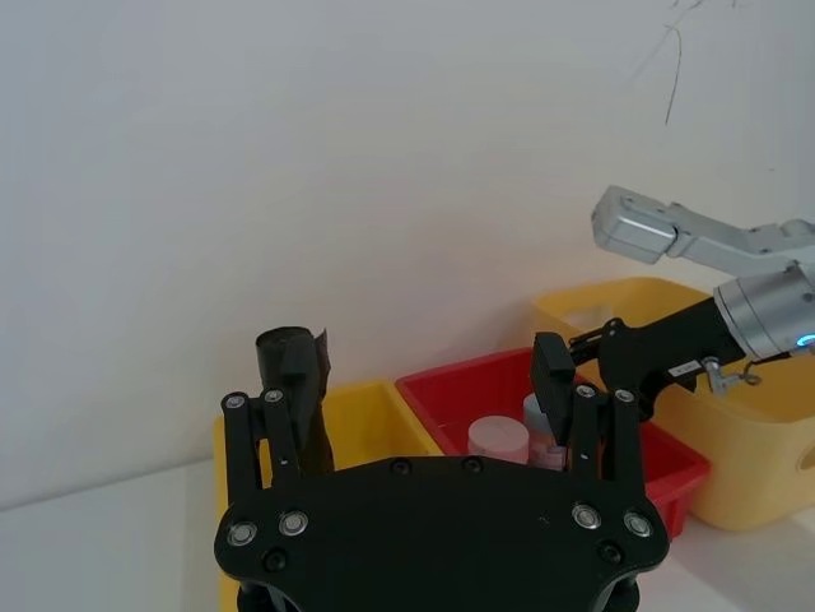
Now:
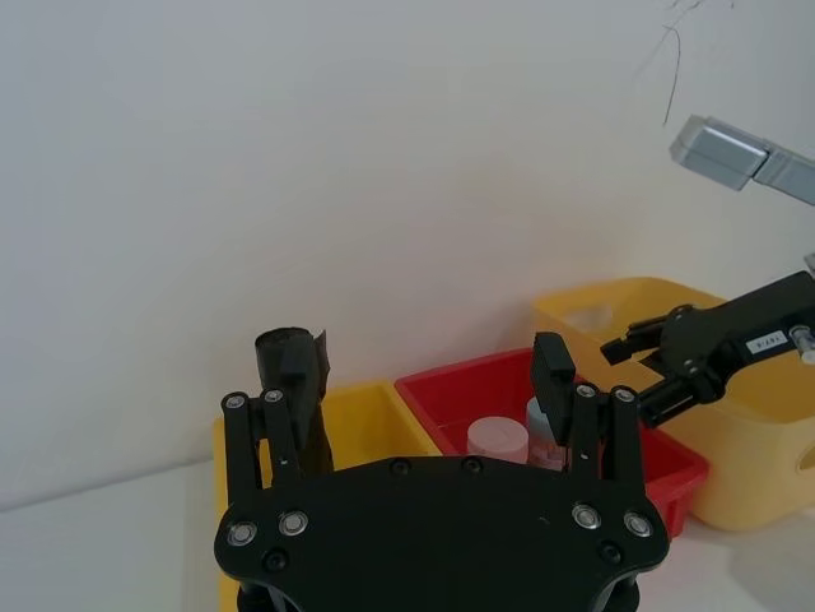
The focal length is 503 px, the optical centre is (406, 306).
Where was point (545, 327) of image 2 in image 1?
[545, 326]
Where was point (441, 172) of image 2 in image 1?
[441, 172]
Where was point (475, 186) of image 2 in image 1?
[476, 186]
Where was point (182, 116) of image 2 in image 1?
[183, 115]
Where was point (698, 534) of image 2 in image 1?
[698, 534]
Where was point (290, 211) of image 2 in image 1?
[291, 210]
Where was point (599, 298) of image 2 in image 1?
[599, 298]
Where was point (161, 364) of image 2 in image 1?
[161, 363]
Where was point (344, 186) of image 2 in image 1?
[345, 185]
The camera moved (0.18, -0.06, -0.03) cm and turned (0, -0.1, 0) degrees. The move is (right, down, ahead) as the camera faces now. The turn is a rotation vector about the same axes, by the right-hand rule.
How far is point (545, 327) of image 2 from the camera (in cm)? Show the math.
In image 1: (545, 326)
Lens distortion: small
Without the rotation = (545, 326) rotated by (0, 0.1, 0) degrees = (546, 326)
Disparity in x = 546 − 545 = 1 px, too small to triangulate
Depth by eye ≈ 59.9 cm
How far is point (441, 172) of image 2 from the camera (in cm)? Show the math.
In image 1: (441, 172)
Lens distortion: small
Without the rotation = (441, 172) rotated by (0, 0.1, 0) degrees = (442, 172)
Disparity in x = 442 − 441 = 1 px, too small to triangulate
Depth by eye ≈ 51.8 cm
